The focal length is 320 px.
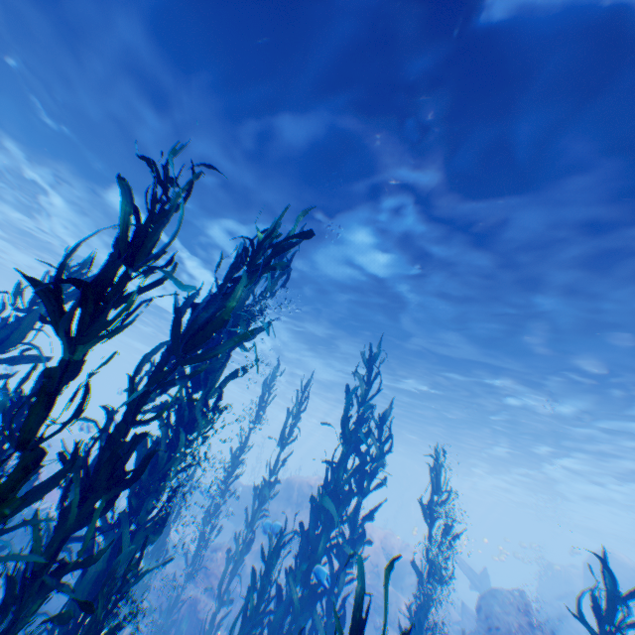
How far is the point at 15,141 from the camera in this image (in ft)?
41.5

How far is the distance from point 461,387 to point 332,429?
3633 centimetres

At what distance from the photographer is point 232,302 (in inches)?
131

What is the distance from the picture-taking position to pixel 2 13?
798 cm

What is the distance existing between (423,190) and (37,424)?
8.46 metres

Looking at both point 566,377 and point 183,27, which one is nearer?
point 183,27

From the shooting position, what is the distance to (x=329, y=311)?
1570cm

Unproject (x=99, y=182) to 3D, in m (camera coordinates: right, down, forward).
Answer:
(-8.94, -5.56, 13.04)

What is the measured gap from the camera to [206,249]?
14.7 m

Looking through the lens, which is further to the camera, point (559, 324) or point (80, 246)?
point (559, 324)

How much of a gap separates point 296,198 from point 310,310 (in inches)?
287

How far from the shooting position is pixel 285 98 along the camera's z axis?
7.30m

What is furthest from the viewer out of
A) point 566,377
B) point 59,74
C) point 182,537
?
point 182,537

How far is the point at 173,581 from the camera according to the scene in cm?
832

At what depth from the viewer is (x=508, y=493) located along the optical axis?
4444 centimetres

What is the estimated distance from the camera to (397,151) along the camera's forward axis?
24.4ft

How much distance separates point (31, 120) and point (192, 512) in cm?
2199

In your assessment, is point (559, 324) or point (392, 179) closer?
point (392, 179)

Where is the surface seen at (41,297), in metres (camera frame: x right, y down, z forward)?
(-1.96, -0.14, 2.25)

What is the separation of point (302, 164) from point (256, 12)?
3190mm

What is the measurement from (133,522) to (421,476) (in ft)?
189

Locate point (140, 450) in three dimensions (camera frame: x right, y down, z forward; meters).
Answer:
(-2.52, 1.90, 4.52)

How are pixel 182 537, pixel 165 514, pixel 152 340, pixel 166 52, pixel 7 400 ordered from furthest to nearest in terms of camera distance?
pixel 152 340
pixel 182 537
pixel 166 52
pixel 165 514
pixel 7 400
